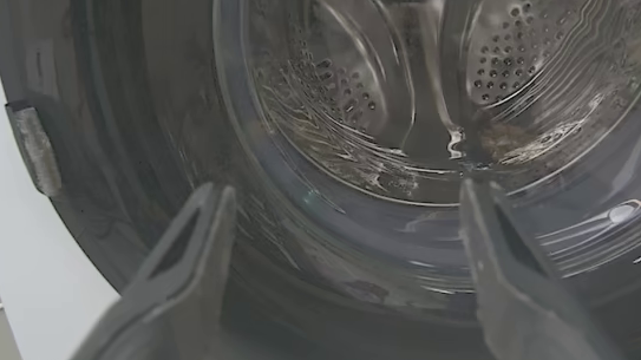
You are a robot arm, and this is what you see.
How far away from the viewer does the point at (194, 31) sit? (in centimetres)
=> 29.5cm
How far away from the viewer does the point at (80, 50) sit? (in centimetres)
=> 27.3cm
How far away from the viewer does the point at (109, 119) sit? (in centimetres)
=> 29.2cm
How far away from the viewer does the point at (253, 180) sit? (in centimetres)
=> 34.1cm
